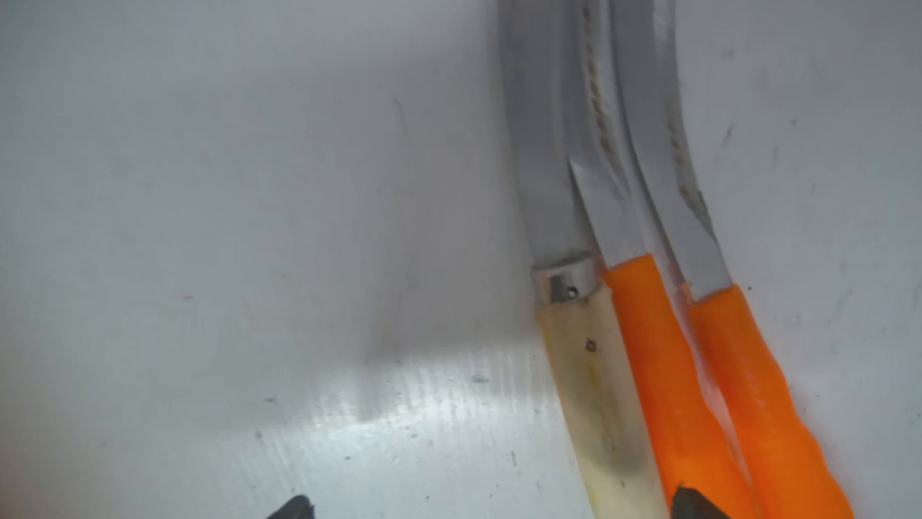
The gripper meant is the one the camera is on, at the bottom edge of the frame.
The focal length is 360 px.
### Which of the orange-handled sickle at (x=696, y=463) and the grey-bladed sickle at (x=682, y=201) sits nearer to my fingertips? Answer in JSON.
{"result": "orange-handled sickle"}

